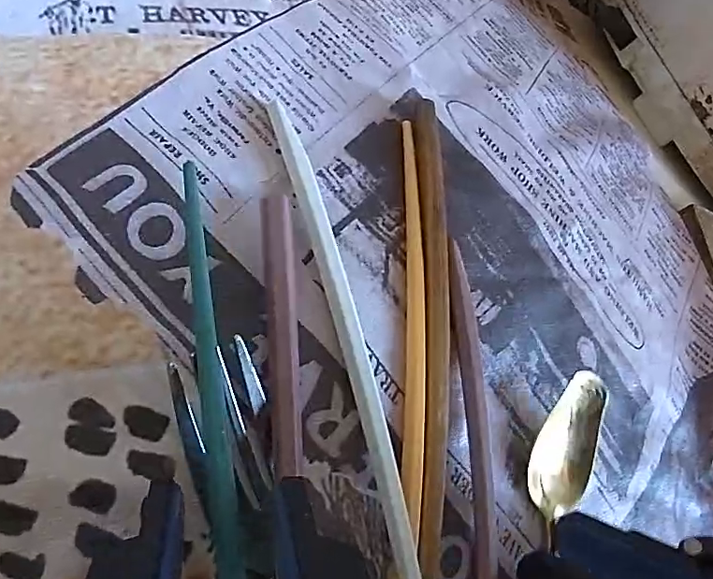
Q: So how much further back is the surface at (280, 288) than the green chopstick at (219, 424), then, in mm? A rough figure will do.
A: Something like 24 millimeters.
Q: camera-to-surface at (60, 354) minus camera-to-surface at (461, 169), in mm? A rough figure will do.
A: About -94 millimeters.
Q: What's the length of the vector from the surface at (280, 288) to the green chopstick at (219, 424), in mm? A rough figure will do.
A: That's roughly 41 millimeters.
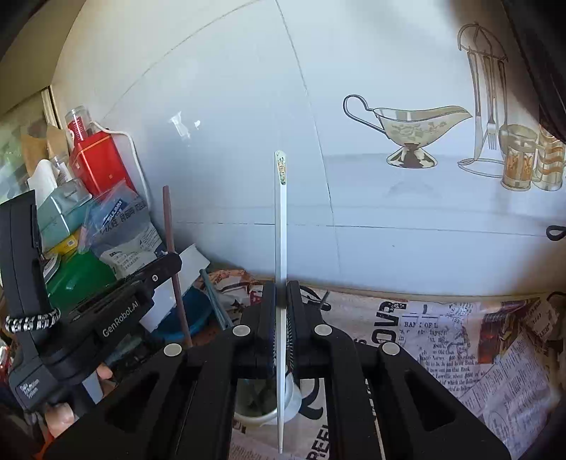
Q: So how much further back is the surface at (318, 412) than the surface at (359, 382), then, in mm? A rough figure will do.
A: Something like 178 millimeters.
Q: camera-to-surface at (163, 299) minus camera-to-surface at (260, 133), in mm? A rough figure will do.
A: About 52 millimeters.
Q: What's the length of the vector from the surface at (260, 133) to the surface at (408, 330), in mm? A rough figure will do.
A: That's roughly 365 millimeters.
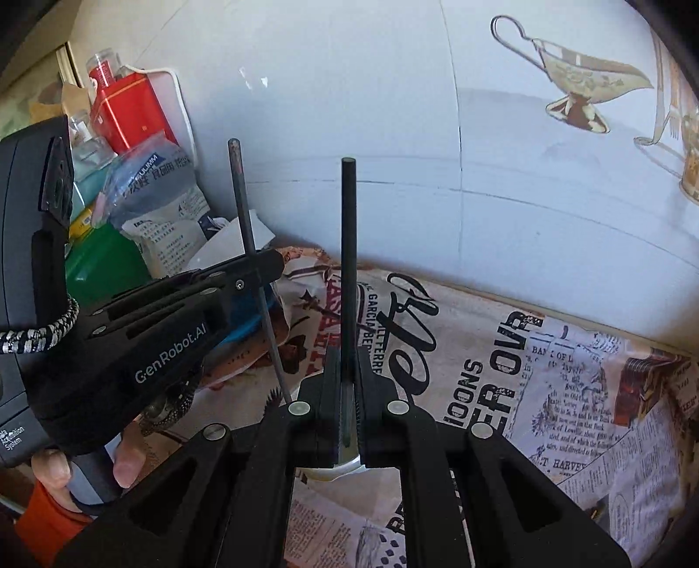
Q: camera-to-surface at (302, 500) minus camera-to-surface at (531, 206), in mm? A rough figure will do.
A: About 38 millimeters.
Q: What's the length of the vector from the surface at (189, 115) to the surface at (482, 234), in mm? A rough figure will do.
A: That's roughly 416 millimeters.
